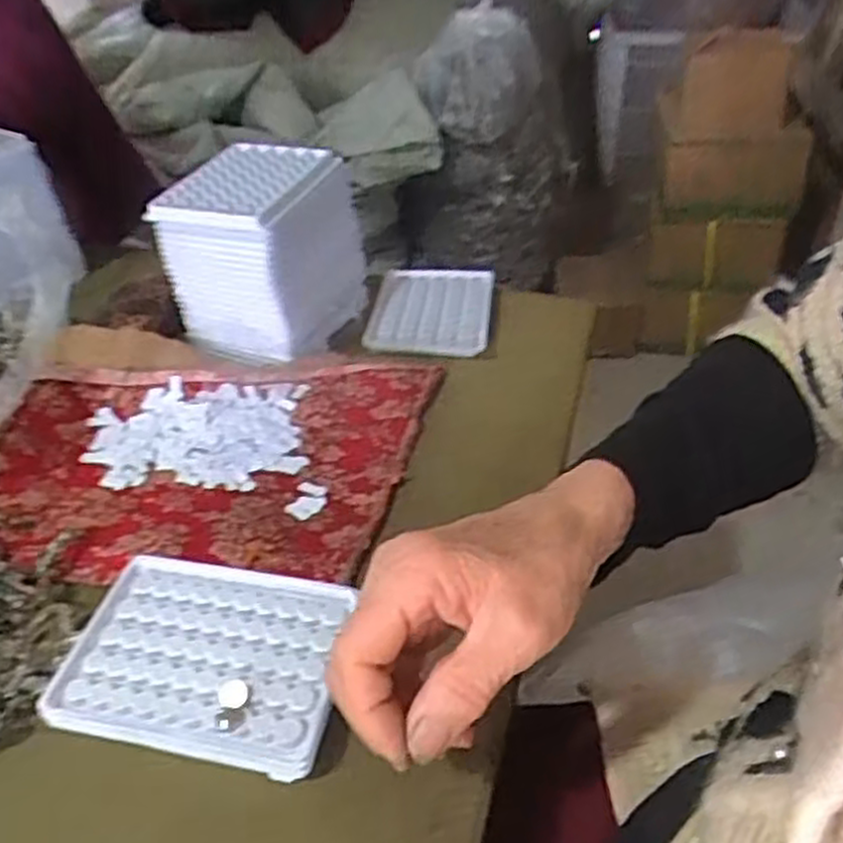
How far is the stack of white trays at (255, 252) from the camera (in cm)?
61.0
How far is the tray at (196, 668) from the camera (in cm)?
39.0
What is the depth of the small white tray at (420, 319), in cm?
66.2
